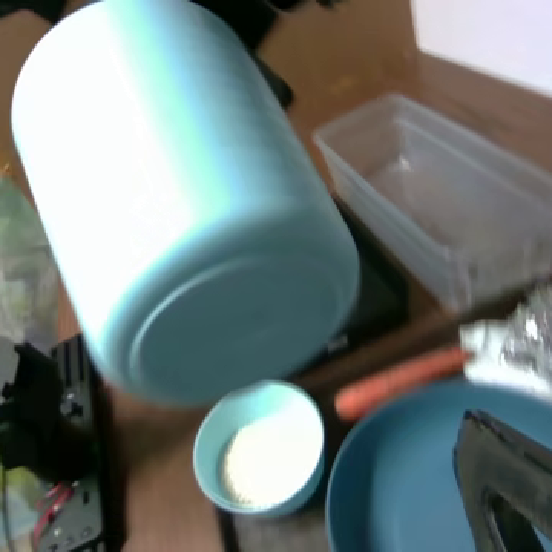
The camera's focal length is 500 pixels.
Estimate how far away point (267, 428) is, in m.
0.47
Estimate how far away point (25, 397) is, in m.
0.46
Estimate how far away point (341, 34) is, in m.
0.93
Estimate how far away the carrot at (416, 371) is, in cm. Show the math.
Actual size ≈ 13.2 cm
Endpoints: (336, 409), (464, 350)
Size in pixels = sqrt((464 - 336)^2 + (409 - 350)^2) = 141 px
Distance = focal length * actual size / size in pixels = 500 * 13.2 / 141 = 46.8 cm
